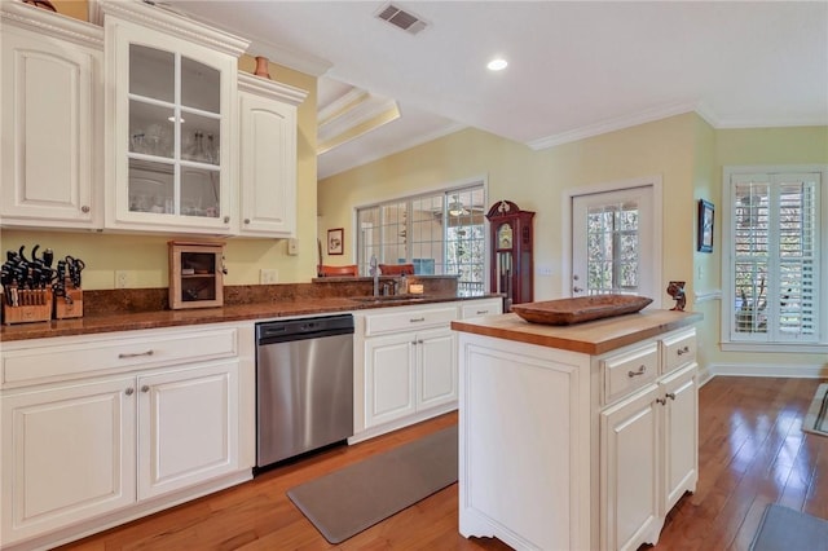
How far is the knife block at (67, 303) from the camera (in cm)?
185.8
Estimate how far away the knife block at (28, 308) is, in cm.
171.5
